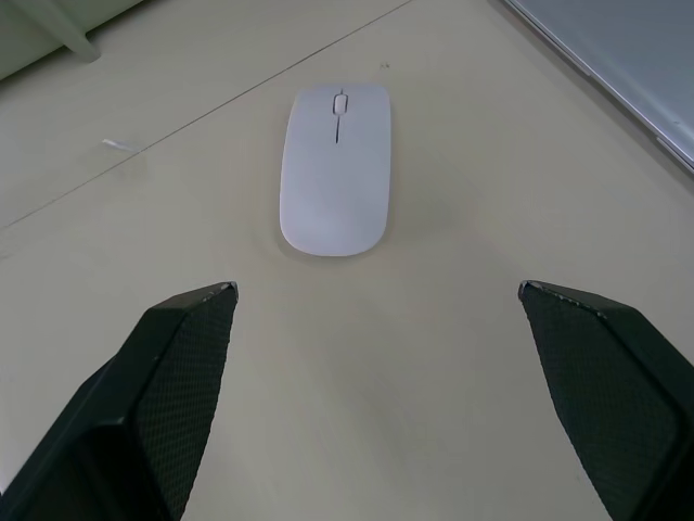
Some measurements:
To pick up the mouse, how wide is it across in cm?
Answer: approximately 6.8 cm
